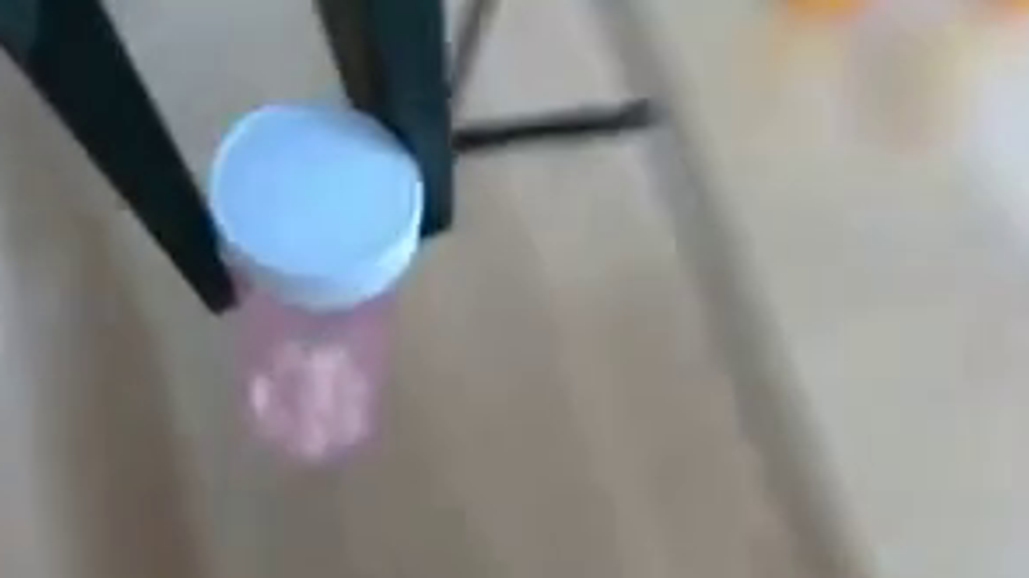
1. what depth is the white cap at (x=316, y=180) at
Estimated at 14.8 cm.
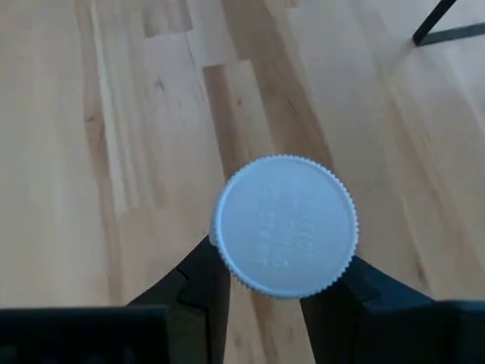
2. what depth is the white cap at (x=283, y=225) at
Estimated at 5.9 cm.
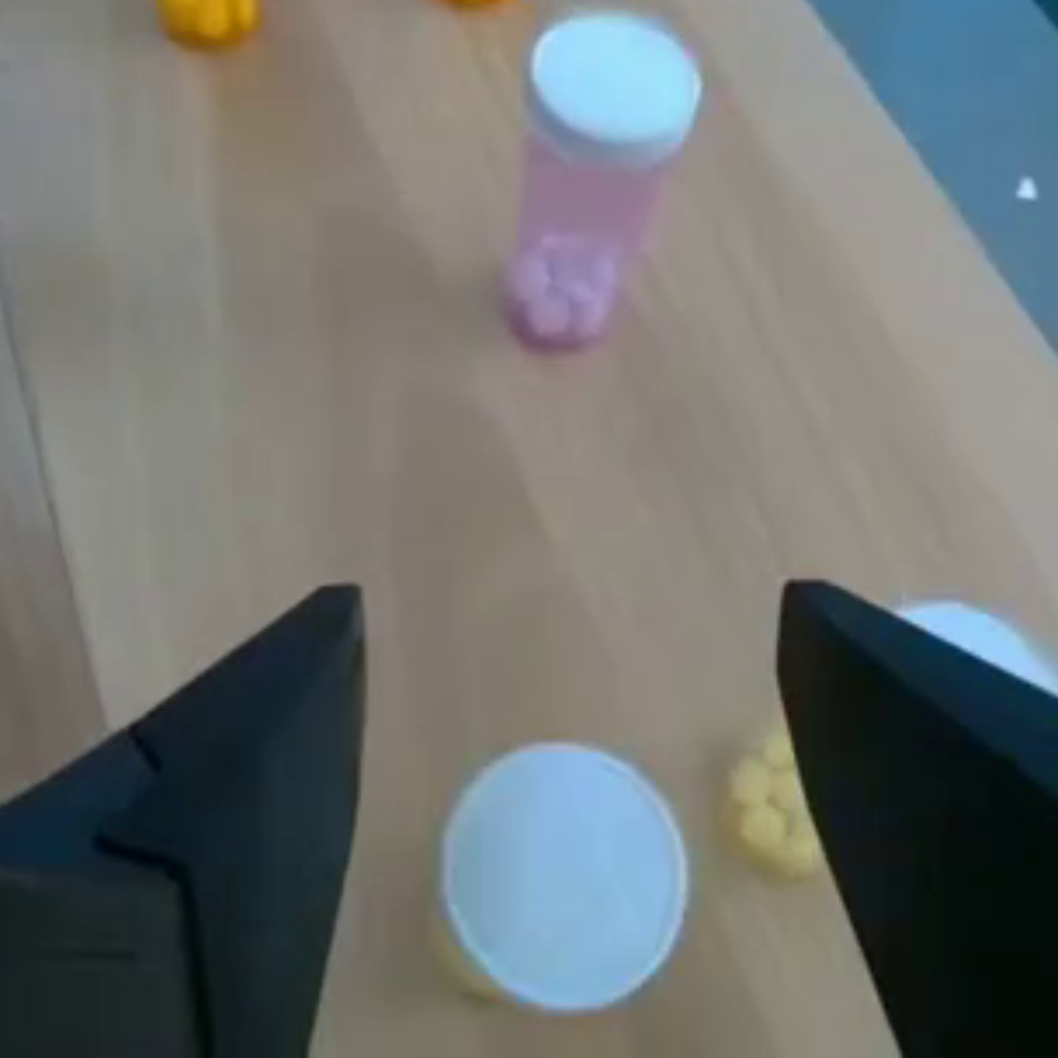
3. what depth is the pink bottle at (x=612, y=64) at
Estimated at 17.2 cm.
